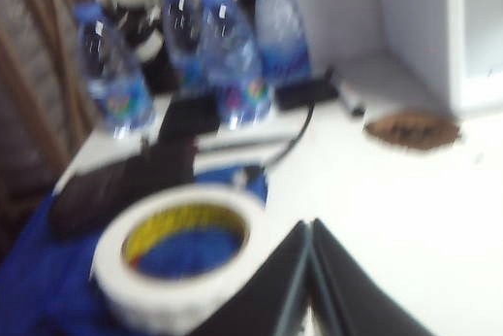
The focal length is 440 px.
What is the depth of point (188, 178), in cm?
39.1
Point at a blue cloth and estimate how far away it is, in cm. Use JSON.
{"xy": [48, 310], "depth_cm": 29.9}
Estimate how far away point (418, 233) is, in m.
0.34
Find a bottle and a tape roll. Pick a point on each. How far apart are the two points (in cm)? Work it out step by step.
Bottle: at (110, 70), depth ≈ 55.3 cm
Tape roll: at (158, 307), depth ≈ 26.4 cm
Gap across the image ≈ 23.6 cm
Depth gap = 55.3 - 26.4 = 28.9 cm
Distance = √(gap across the image² + depth gap²) = √(23.6² + 28.9²) = 37.3 cm
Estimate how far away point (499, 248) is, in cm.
31.7
